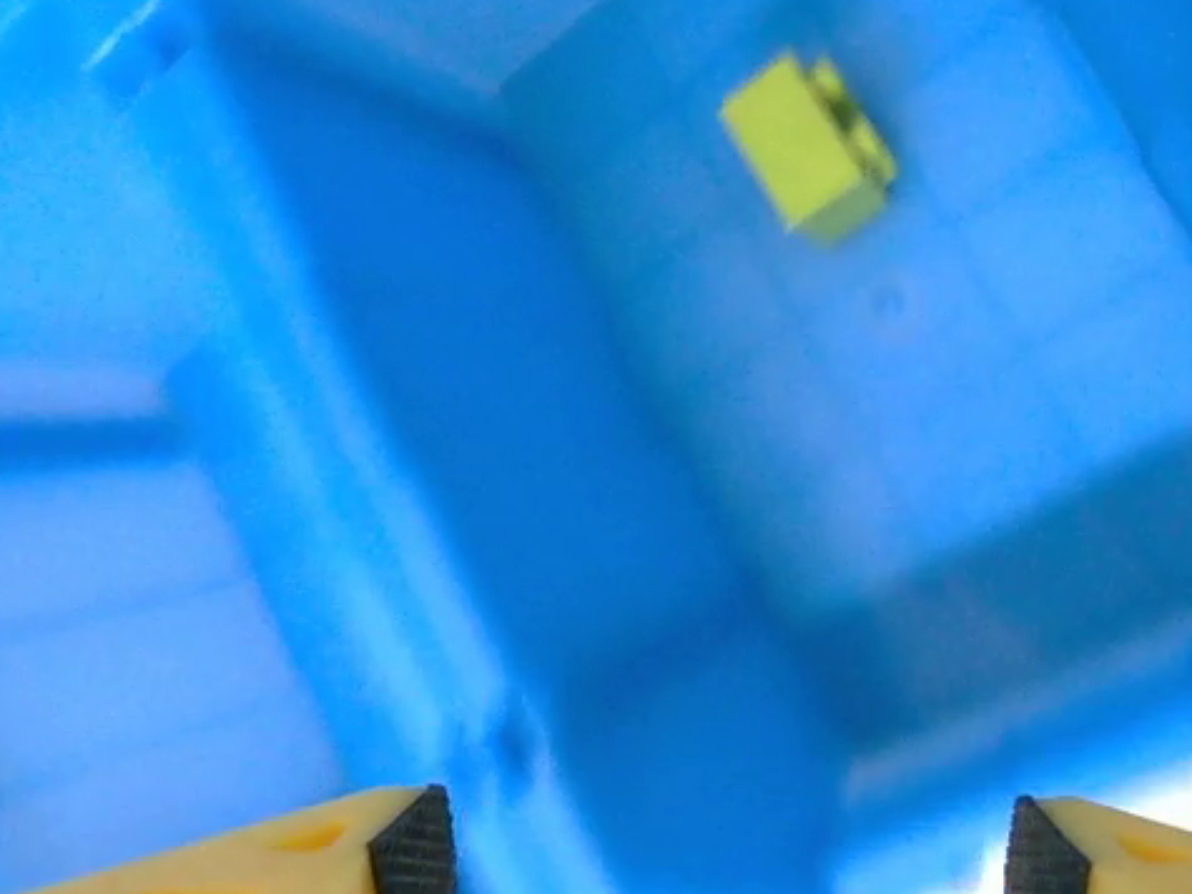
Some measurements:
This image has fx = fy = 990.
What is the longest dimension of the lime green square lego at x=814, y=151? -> Roughly 41mm.
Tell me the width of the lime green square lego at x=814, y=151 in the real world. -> Roughly 28mm.
